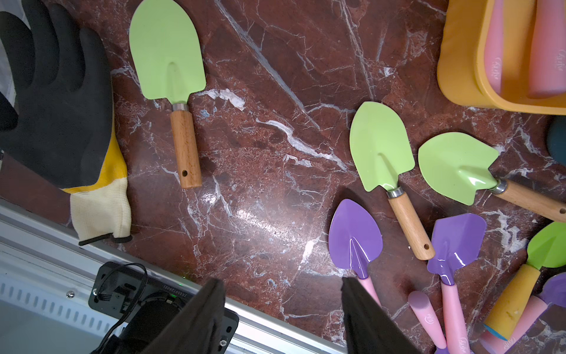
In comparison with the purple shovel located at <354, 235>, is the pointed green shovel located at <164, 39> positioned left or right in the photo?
left

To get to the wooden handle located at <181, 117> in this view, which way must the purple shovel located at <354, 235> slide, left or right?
left

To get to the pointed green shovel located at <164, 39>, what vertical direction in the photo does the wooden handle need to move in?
up

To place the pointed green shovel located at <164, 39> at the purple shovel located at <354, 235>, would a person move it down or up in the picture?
down

